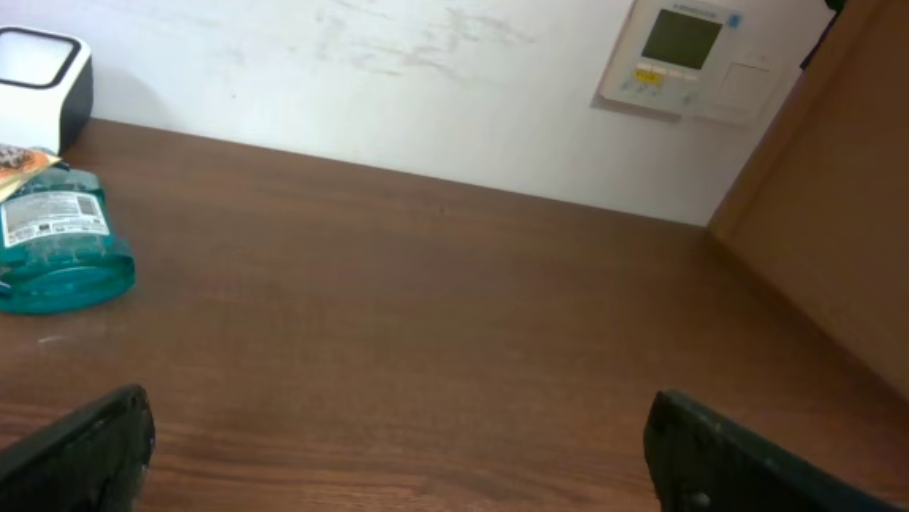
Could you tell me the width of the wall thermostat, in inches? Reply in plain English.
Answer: 5.1 in or so.
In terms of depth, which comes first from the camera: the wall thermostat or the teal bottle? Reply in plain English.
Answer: The teal bottle.
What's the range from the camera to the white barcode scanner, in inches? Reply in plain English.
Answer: Maybe 17.3 in.
